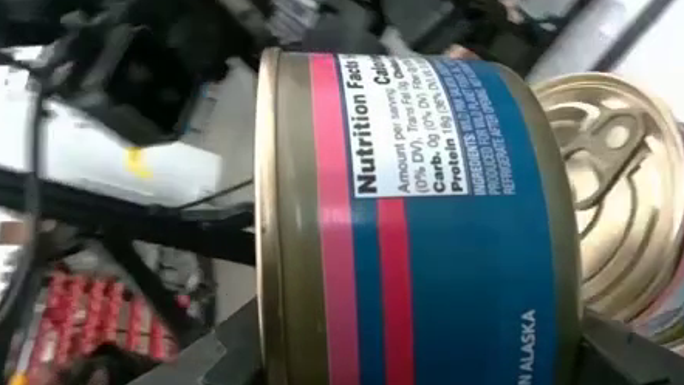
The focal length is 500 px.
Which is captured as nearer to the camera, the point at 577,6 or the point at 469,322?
the point at 469,322

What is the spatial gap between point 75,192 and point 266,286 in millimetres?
541

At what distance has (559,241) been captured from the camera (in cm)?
6.9

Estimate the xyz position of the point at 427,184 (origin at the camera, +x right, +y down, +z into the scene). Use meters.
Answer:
(0.012, -0.001, 0.068)

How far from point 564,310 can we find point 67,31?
0.770 feet

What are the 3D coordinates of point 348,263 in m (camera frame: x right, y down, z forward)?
(0.001, 0.009, 0.064)

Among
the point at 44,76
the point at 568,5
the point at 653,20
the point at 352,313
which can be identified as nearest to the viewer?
the point at 352,313

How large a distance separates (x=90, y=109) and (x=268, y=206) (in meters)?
0.197

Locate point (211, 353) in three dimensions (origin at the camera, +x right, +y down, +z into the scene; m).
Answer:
(-0.018, 0.022, 0.068)

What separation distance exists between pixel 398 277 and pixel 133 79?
0.674 feet

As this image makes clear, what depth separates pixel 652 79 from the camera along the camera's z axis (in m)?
0.400

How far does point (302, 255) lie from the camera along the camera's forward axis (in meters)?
0.064

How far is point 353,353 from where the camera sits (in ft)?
0.211

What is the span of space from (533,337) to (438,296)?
16mm

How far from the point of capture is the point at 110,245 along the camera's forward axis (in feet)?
1.792

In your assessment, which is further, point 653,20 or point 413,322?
point 653,20

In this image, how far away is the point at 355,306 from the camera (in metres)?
0.064

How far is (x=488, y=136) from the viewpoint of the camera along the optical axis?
7.3 cm

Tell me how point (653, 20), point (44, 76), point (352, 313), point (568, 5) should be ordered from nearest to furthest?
point (352, 313)
point (44, 76)
point (653, 20)
point (568, 5)

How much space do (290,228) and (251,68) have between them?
20.4 centimetres

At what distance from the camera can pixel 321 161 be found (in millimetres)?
67

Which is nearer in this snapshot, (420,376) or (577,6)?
(420,376)

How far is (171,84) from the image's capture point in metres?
0.238
